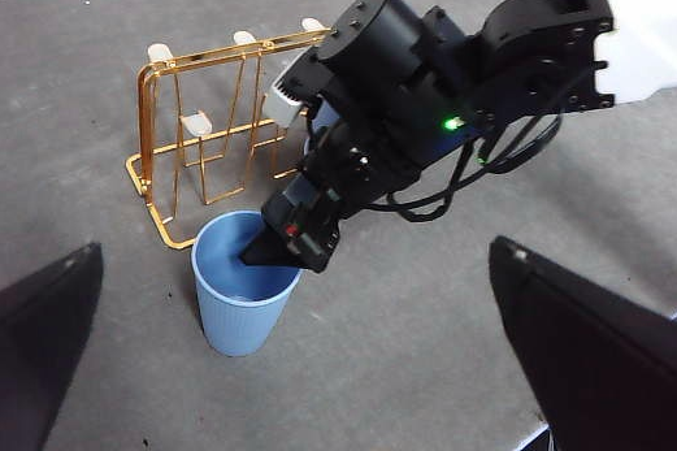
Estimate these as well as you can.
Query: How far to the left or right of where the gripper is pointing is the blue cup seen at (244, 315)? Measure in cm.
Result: 3.8 left
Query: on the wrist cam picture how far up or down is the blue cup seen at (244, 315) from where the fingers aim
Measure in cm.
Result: 19.6 down
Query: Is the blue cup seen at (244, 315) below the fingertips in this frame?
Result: yes
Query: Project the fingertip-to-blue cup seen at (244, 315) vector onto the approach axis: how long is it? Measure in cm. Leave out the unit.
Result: 24.0
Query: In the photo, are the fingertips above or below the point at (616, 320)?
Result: above
